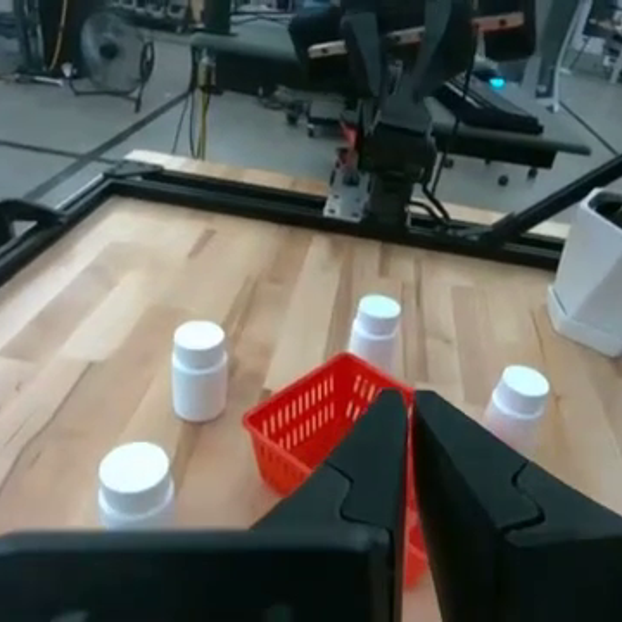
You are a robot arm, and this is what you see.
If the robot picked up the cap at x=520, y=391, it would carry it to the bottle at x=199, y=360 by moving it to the left in the frame.
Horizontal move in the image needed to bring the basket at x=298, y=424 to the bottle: left.
